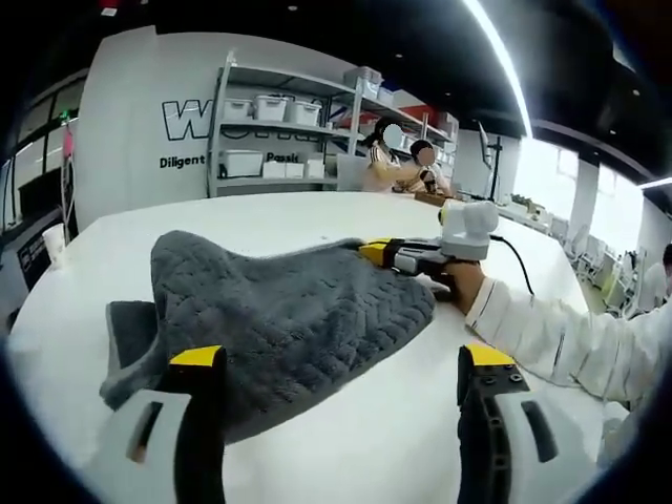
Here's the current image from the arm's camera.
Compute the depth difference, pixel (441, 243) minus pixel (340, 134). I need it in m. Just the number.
-2.03
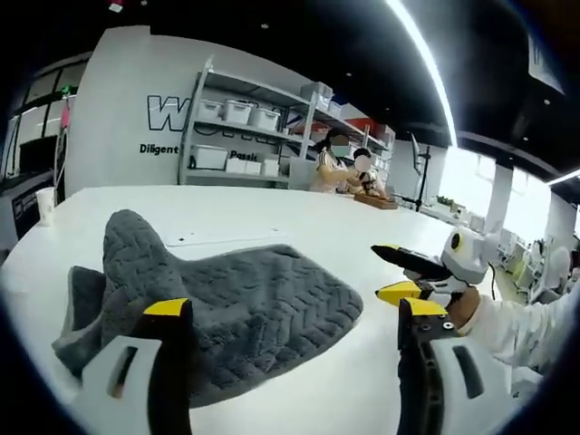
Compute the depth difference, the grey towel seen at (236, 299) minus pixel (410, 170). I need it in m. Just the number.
-4.80
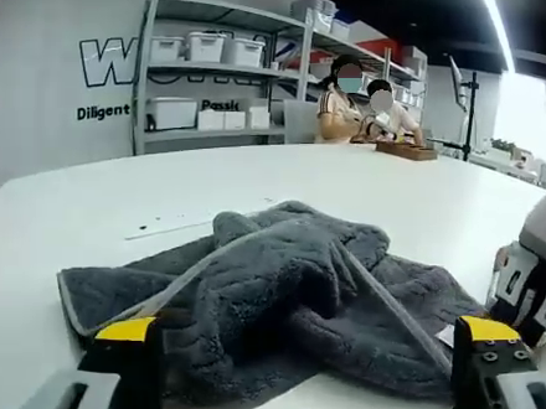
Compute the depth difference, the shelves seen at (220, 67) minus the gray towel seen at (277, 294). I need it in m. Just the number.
1.73
